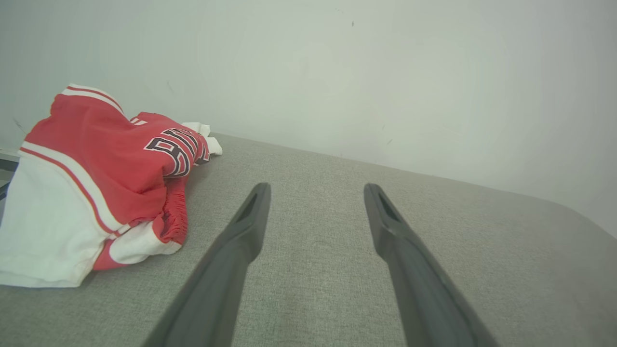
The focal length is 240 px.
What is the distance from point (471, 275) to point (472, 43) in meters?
0.54

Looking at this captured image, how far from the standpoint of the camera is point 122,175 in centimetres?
19.3

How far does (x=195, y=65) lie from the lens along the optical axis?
54.2 cm

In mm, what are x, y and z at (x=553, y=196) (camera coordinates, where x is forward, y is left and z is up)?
(728, -811, -42)

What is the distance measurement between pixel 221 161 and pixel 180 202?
0.14 meters

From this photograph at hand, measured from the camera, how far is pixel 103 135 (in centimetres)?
20.3

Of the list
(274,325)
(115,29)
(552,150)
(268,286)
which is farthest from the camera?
(552,150)

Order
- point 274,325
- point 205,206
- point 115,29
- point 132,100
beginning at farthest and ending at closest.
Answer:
point 132,100 → point 115,29 → point 205,206 → point 274,325

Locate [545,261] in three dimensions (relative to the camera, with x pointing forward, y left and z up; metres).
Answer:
(0.311, -0.336, -0.110)

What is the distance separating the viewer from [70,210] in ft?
0.63

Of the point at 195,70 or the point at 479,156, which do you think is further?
the point at 479,156

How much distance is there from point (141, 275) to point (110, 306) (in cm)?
3.0

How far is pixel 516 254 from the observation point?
12.17 inches

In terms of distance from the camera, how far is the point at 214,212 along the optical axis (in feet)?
0.88

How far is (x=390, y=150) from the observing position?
0.66 m

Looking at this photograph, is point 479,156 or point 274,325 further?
point 479,156

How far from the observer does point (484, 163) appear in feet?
2.21

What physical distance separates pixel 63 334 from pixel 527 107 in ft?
3.05

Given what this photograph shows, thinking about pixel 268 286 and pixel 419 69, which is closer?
pixel 268 286

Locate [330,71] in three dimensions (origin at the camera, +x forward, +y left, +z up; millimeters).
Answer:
(552, -54, 269)

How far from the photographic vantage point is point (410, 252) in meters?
0.07

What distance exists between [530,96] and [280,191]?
0.71m

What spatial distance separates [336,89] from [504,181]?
1.985 feet
